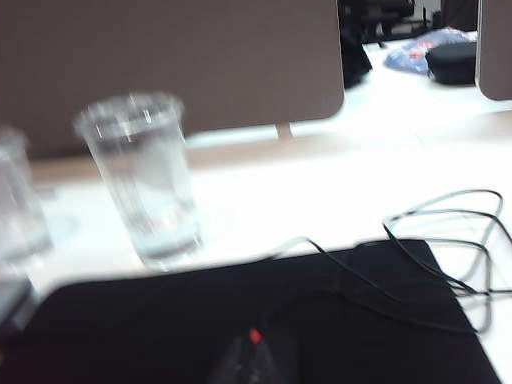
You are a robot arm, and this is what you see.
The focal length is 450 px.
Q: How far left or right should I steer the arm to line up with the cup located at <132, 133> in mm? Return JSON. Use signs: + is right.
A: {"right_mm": -130}
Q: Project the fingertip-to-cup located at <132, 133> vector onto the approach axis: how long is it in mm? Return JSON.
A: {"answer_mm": 274}
